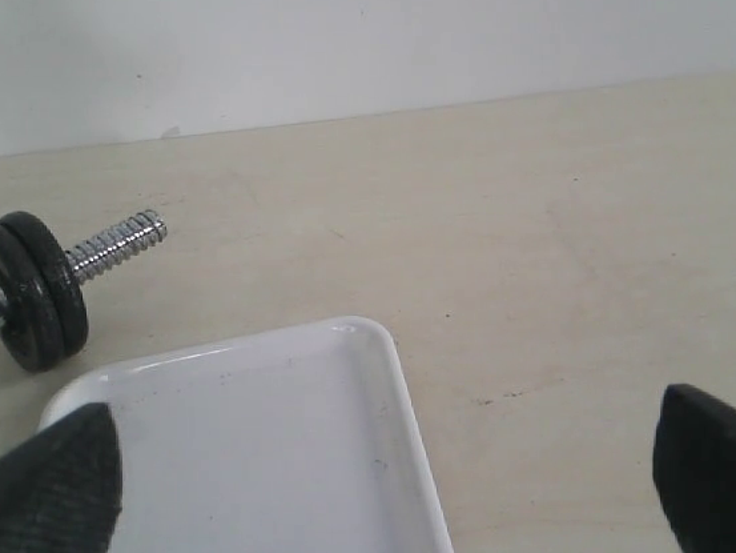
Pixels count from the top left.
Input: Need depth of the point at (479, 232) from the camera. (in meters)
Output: 0.479
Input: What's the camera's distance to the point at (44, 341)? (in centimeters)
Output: 36.1
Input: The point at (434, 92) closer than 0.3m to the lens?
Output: Nope
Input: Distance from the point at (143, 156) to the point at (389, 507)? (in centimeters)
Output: 45.6
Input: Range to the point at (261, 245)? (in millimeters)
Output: 488
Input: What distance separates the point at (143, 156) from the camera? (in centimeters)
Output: 63.5
